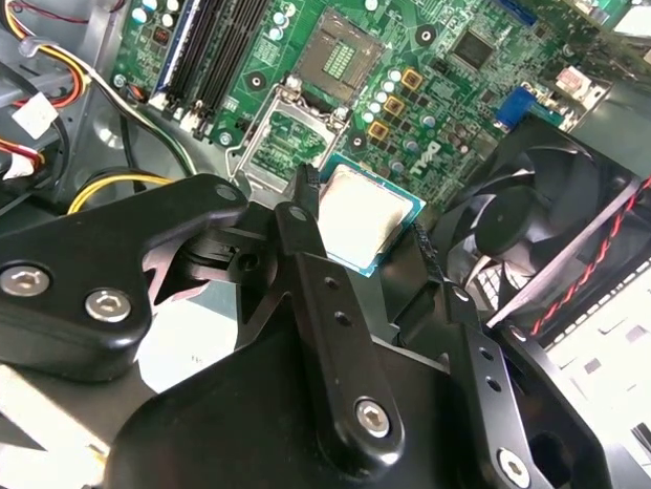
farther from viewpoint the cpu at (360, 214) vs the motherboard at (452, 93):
the motherboard
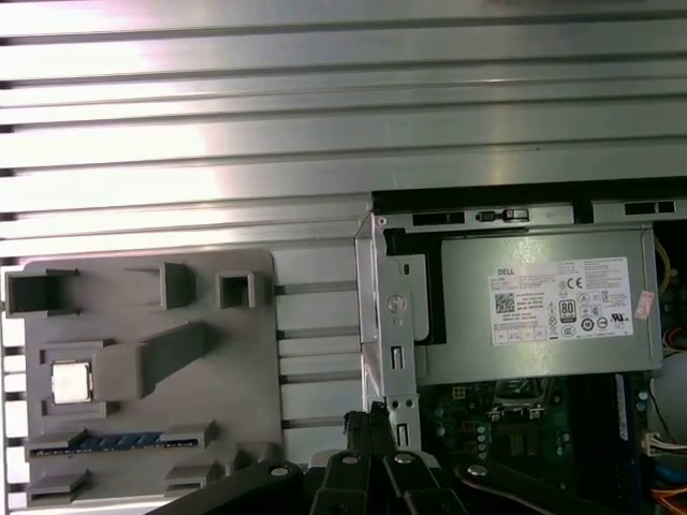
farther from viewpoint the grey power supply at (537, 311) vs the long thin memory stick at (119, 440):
the long thin memory stick
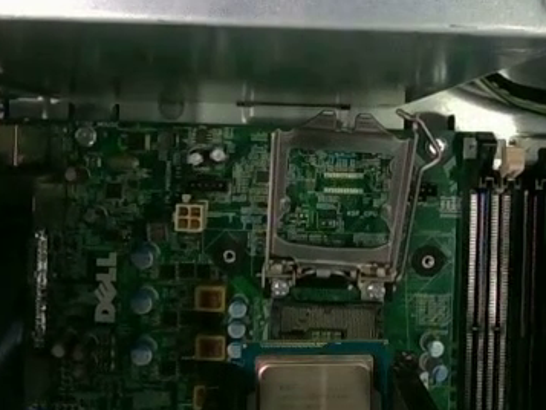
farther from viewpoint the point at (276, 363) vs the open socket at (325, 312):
the open socket at (325, 312)
